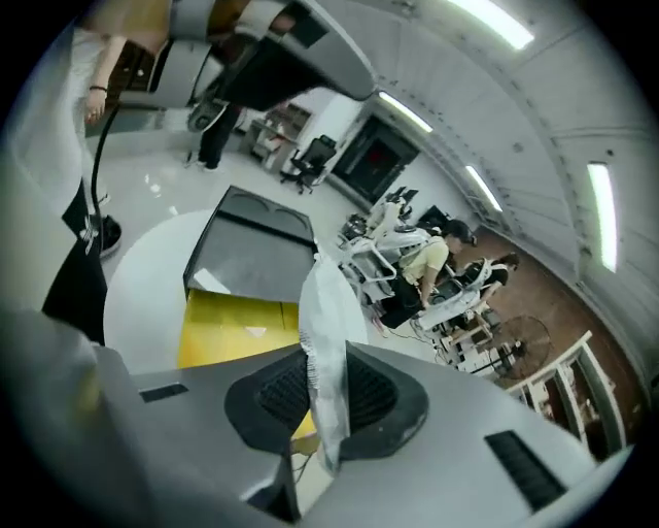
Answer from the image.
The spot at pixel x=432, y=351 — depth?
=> Close to 175.2 centimeters.
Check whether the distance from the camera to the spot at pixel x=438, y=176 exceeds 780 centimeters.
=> no
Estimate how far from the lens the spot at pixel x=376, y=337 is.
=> The depth is 135.1 centimeters.
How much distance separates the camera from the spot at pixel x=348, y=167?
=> 450.6 centimeters from the camera.
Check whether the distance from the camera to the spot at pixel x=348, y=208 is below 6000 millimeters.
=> yes
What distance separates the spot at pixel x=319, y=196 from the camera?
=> Roughly 316.7 centimeters from the viewpoint.
